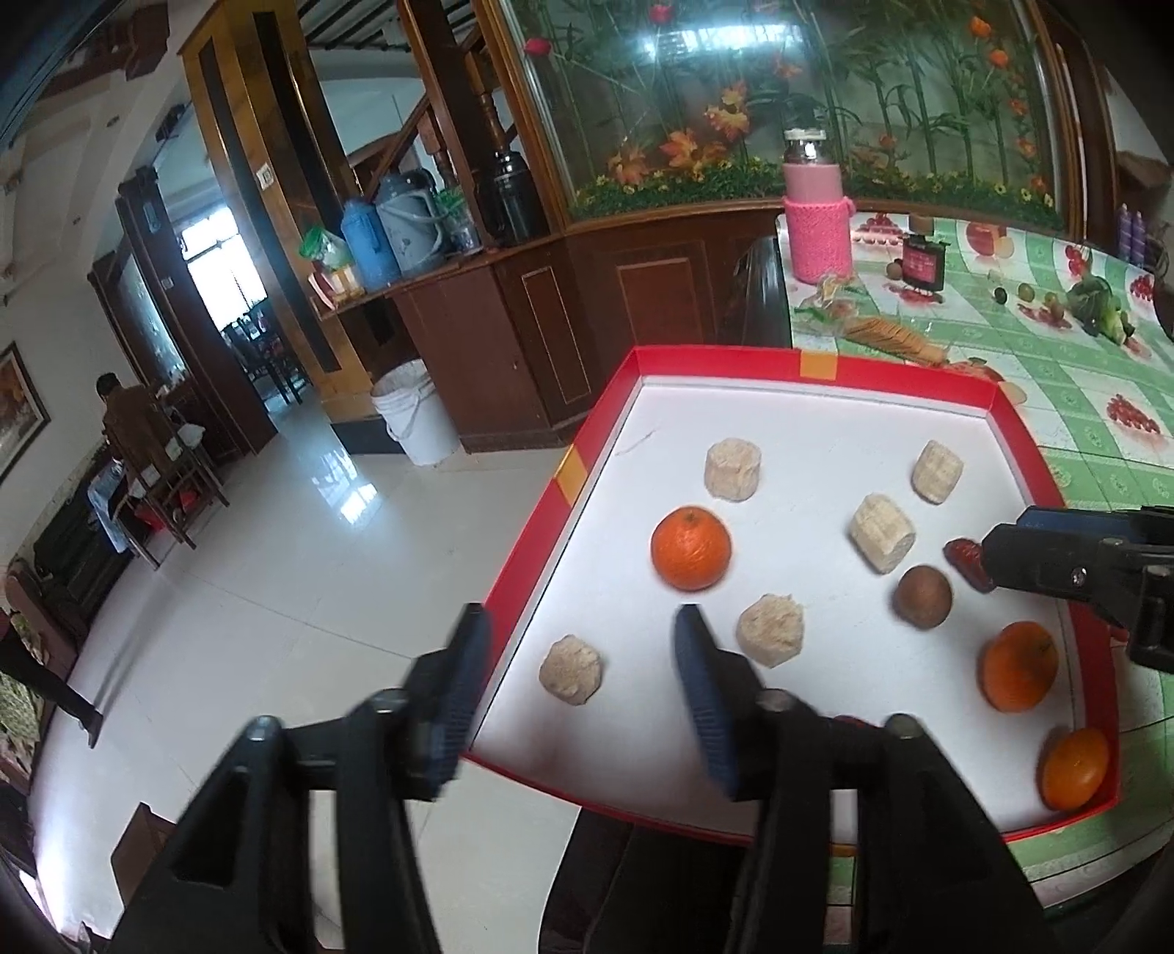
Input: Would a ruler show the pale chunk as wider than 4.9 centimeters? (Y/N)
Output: N
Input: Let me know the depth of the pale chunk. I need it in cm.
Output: roughly 15.1 centimeters
